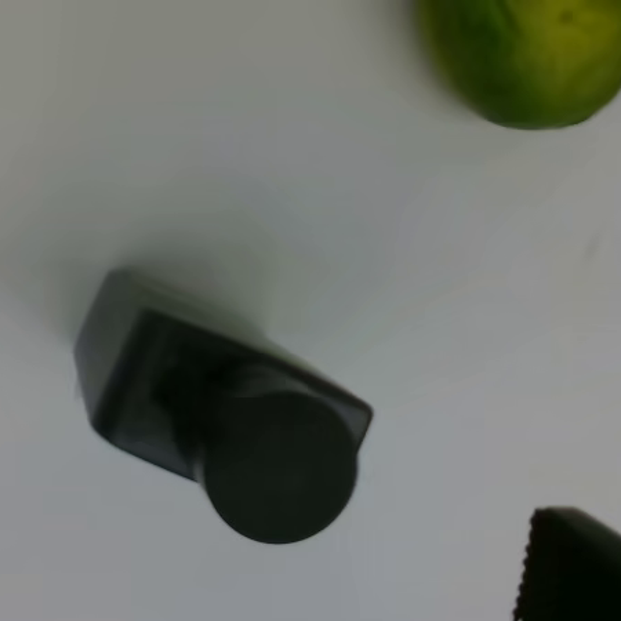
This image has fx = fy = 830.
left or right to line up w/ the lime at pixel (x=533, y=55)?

Right

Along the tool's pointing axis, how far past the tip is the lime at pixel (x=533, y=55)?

Roughly 16 cm

